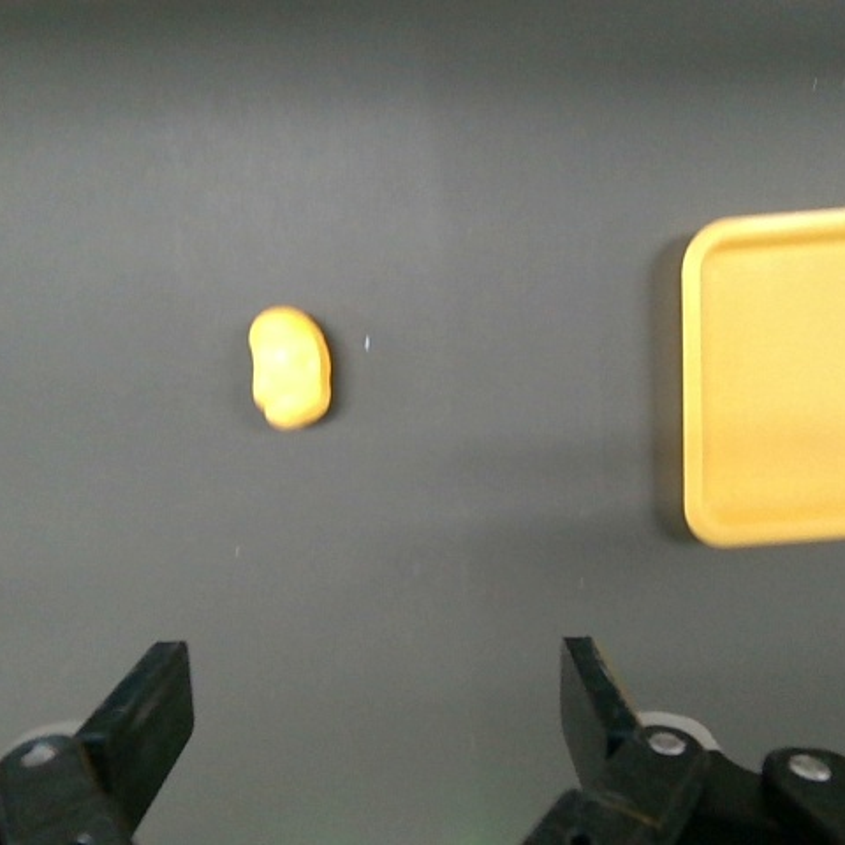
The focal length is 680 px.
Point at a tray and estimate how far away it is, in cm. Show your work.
Location: (831, 321)
Edge pixels: (830, 210), (830, 537)
Size in the image = 537 - 210 = 327 px
Physical size ~ 26.7 cm
Distance from the camera = focal length * physical size / size in the image = 680 * 26.7 / 327 = 55.5 cm
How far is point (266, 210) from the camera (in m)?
0.552
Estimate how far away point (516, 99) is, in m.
0.533
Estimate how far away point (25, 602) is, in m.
0.622
